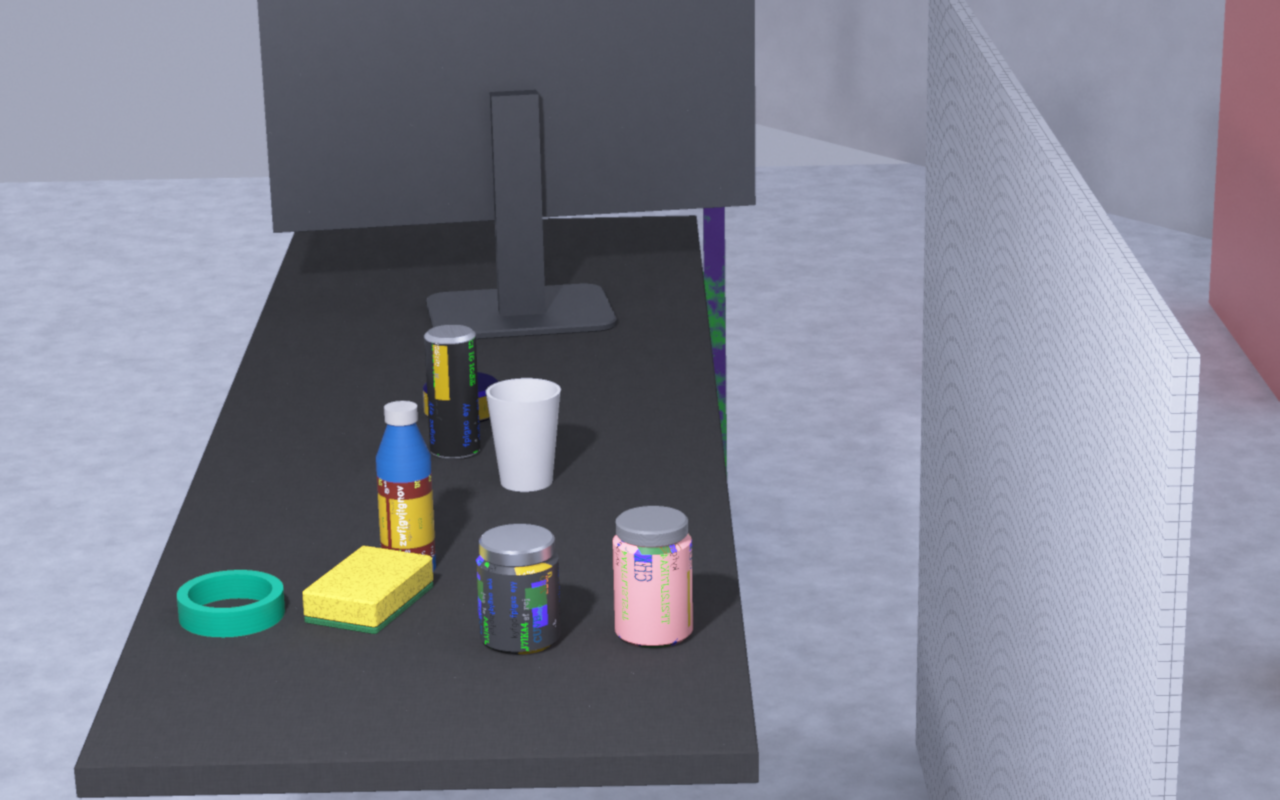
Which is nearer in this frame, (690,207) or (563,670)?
(563,670)

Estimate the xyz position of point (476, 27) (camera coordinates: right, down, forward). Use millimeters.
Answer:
(-191, -436, 3085)

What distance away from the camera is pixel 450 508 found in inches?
103.20

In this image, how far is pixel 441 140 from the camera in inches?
122.95

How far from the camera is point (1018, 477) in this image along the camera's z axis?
2.81m

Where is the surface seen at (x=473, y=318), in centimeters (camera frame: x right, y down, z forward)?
(-20.0, -9.8, 317.2)

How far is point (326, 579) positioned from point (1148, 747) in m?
0.75

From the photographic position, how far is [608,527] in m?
2.57

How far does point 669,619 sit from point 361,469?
552mm

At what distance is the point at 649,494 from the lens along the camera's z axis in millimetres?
2647

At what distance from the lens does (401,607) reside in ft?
7.81

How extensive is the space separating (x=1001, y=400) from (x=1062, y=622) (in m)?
0.44

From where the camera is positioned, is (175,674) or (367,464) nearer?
(175,674)

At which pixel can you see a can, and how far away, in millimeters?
(452, 392), 2719 millimeters

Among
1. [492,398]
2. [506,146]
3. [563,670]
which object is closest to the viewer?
[563,670]

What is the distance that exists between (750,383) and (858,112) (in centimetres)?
198.0

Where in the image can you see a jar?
[652,577]

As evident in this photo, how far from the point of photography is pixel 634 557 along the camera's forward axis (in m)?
2.27

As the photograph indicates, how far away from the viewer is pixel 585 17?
3.10 metres
